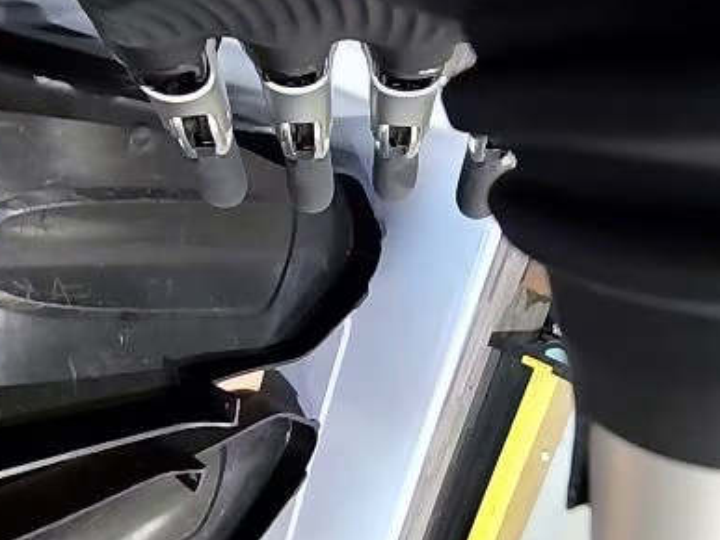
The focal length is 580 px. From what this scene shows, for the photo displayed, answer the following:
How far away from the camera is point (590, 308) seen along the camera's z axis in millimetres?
62

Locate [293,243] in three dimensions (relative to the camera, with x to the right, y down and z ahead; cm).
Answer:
(-4.4, -1.7, 37.8)

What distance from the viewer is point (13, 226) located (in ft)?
0.768

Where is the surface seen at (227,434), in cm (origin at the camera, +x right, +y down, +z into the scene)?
(-7.7, 9.7, 33.0)

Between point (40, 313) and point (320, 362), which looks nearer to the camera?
point (40, 313)

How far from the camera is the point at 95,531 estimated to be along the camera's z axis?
293mm

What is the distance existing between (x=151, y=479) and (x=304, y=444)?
0.533 feet

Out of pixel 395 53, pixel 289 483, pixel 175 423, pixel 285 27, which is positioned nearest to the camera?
pixel 285 27

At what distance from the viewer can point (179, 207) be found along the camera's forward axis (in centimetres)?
29.8

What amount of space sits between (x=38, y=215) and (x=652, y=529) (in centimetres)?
24.9

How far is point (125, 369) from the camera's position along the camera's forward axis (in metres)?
0.290

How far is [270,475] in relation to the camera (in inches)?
16.27

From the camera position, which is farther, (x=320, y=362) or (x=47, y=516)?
(x=320, y=362)

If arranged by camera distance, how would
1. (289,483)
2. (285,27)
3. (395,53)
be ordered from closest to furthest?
(285,27) < (395,53) < (289,483)

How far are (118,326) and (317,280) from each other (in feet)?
0.509

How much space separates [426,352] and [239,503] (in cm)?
17.0

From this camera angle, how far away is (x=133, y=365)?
29.4 cm

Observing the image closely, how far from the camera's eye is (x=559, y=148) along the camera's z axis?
6.0 centimetres

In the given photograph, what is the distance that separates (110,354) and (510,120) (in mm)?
266

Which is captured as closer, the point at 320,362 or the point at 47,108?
the point at 47,108

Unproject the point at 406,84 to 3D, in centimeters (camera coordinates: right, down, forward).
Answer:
(1.1, -4.3, 14.3)

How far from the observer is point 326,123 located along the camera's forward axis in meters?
0.164

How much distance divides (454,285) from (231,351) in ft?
0.533
